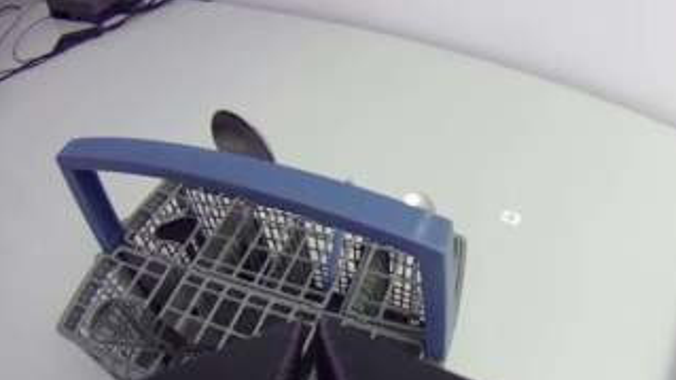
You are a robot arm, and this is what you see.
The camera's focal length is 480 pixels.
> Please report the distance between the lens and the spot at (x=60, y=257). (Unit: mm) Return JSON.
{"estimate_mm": 450}
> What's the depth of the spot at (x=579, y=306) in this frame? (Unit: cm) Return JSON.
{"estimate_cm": 36.9}
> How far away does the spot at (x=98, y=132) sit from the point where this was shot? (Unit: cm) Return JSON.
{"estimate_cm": 60.5}
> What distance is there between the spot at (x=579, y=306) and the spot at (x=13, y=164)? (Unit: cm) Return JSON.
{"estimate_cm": 71.7}
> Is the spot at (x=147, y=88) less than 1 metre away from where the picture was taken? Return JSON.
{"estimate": true}
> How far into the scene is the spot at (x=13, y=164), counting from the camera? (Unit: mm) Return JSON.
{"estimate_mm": 579}
